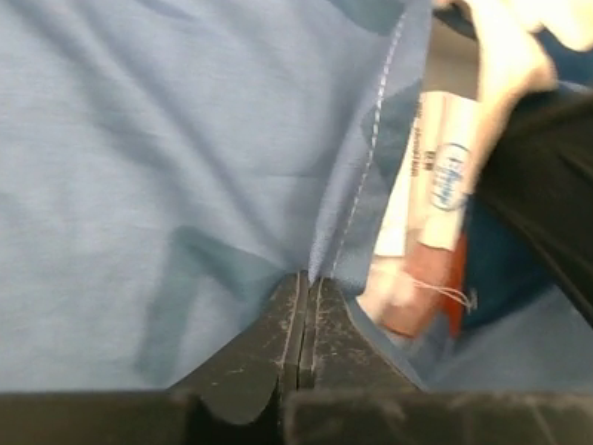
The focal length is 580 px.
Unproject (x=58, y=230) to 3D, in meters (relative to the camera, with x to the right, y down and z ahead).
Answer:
(-0.057, 0.002, 0.142)

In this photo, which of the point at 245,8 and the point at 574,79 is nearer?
the point at 245,8

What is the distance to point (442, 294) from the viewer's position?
0.504 ft

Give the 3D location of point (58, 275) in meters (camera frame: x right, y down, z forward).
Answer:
(-0.056, 0.013, 0.142)

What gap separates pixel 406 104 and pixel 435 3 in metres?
0.039

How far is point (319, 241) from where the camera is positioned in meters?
0.146

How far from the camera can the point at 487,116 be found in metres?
0.151

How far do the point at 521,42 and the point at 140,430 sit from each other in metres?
0.171

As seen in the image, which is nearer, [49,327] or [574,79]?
[49,327]

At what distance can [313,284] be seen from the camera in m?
0.135

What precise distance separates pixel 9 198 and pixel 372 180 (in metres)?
0.088

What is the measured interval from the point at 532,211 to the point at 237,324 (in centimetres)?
7.8

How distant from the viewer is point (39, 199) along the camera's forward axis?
0.142m

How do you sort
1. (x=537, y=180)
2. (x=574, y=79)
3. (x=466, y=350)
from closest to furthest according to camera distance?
(x=537, y=180) → (x=466, y=350) → (x=574, y=79)

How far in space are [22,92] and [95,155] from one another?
2.2 centimetres

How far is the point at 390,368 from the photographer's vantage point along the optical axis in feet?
0.285

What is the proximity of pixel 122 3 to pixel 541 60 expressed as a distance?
0.402ft

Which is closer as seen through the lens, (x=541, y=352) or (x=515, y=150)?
(x=515, y=150)

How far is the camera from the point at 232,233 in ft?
0.482

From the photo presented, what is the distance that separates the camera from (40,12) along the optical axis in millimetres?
145

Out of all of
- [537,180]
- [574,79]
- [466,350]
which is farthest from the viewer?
[574,79]

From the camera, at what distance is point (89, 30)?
0.148 meters

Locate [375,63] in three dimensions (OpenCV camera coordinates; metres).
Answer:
(0.023, -0.045, 0.164)
